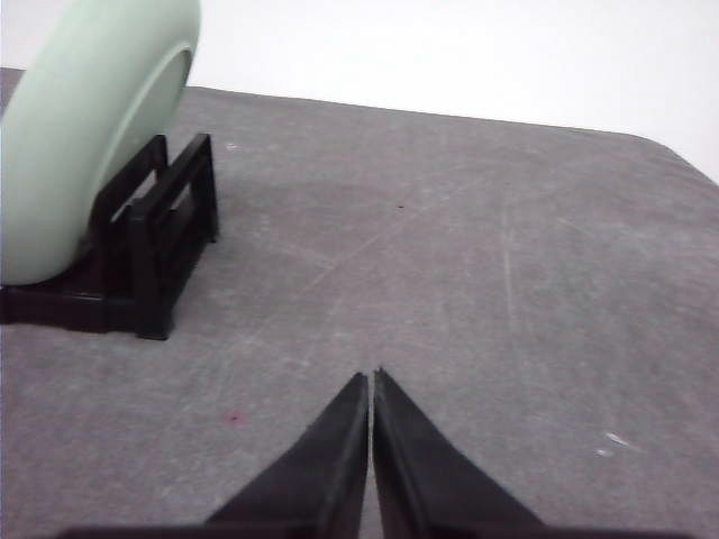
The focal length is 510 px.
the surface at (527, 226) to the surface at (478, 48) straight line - 313 mm
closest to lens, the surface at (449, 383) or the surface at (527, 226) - The surface at (449, 383)
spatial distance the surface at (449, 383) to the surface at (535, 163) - 387 mm
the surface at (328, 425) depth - 99 mm
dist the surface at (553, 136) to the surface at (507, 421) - 518 mm
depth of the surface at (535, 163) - 590 mm
